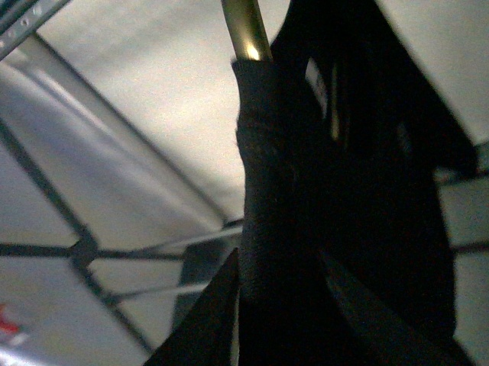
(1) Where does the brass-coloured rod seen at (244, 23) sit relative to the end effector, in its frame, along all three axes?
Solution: 8 mm left, 67 mm up, 35 mm forward
